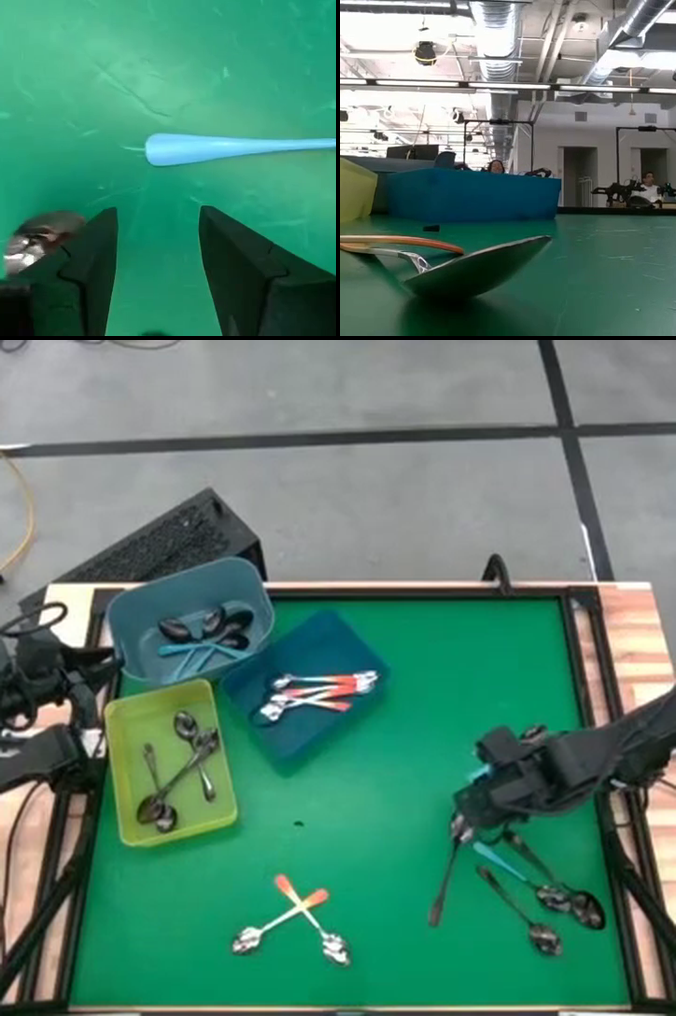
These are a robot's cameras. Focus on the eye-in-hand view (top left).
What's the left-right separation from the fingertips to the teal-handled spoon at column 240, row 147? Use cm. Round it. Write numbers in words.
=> six centimetres right
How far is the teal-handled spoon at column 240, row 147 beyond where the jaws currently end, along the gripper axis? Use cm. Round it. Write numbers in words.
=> seven centimetres
